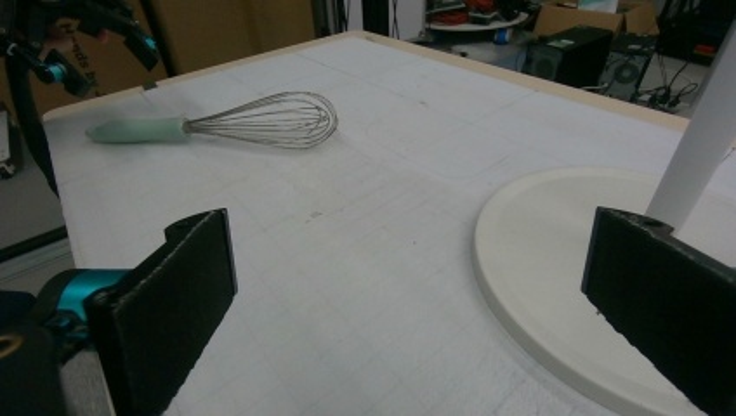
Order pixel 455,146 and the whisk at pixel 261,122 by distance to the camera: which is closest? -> pixel 455,146
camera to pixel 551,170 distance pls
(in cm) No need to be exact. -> approximately 31cm
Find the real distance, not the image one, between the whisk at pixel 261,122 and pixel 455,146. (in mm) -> approximately 226mm
